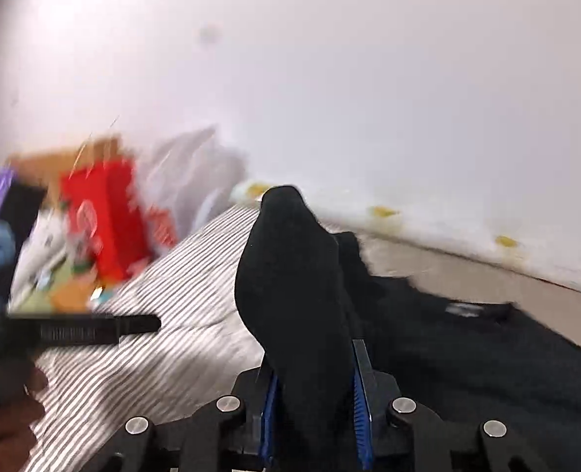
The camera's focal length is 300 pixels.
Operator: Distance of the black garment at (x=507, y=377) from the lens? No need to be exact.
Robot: 23 centimetres.
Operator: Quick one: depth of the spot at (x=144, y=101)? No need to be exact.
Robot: 72 centimetres.
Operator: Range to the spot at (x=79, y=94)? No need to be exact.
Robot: 84 centimetres.
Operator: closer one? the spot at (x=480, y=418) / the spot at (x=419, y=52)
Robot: The spot at (x=480, y=418).
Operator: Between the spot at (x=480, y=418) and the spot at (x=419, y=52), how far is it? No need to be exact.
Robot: 55 centimetres.
